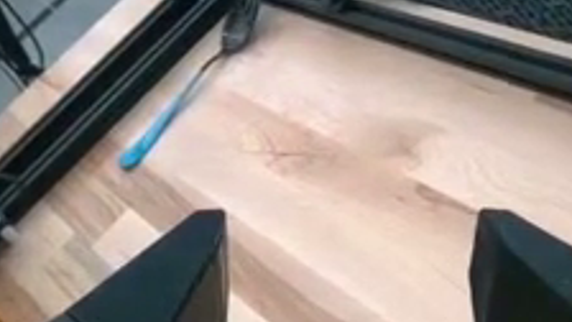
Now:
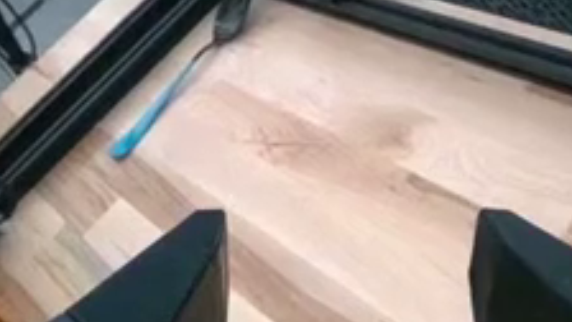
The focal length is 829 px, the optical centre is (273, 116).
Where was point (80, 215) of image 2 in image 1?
[89, 226]
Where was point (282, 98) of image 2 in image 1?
[290, 108]
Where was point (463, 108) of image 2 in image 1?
[471, 118]
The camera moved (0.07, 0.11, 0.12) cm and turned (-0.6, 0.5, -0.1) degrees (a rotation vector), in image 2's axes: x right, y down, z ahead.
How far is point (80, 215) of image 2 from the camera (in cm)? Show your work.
Same point in image 1: (89, 226)
Lens distortion: small
With the camera's turn undone = (89, 226) rotated by (0.6, -0.5, 0.1) degrees = (81, 217)
Parallax in y = 217 - 215 = 2 px, too small to triangulate
Depth by eye ≈ 69.2 cm
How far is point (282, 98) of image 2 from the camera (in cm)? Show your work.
Same point in image 1: (290, 108)
Lens distortion: small
With the camera's turn undone = (290, 108) rotated by (0.6, -0.5, 0.1) degrees = (283, 99)
Parallax in x = 283 - 282 = 1 px, too small to triangulate
Depth by eye ≈ 66.9 cm
